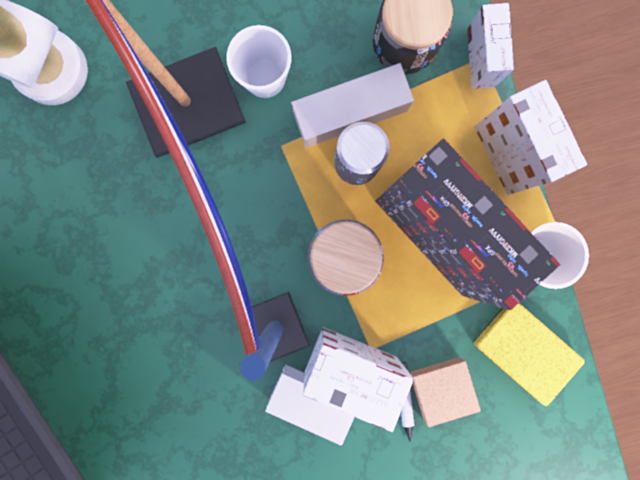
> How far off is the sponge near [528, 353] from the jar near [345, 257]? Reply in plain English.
25.9 cm
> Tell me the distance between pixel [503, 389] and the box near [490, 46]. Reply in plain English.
39.5 cm
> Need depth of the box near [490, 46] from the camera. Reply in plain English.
It's about 79.8 cm away.
